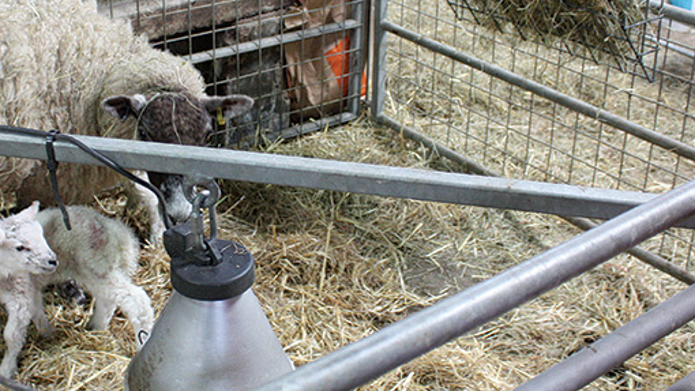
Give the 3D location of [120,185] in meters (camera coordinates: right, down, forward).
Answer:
(-1.14, -0.05, 4.31)

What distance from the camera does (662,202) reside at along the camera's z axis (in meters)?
1.58

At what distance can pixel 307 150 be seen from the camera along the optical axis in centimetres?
536

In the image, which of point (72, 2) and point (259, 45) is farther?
point (259, 45)

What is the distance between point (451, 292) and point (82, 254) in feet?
5.74

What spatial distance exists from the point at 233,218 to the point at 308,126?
107cm

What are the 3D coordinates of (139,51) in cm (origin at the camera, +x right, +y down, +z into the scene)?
(-95, -66, 391)

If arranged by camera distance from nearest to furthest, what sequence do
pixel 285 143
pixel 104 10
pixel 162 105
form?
pixel 162 105 < pixel 104 10 < pixel 285 143

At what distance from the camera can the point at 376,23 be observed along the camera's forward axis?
5.45 m

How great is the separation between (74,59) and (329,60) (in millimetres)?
2212

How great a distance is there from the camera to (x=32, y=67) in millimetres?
3570

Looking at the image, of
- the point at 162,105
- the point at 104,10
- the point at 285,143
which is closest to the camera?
the point at 162,105

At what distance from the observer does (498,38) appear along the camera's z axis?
6803 millimetres

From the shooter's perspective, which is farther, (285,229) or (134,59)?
(285,229)

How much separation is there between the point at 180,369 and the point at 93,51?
266 centimetres

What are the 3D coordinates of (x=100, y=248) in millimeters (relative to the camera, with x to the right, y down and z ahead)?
(-1027, 222, 3582)

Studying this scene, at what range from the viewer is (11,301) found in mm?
3510

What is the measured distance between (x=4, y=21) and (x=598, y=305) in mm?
2962

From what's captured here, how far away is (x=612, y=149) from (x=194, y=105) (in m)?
2.89

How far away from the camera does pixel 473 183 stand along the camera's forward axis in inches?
71.1

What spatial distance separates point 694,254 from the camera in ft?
15.1

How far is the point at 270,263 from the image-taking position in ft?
14.6

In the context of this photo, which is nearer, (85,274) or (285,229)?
(85,274)
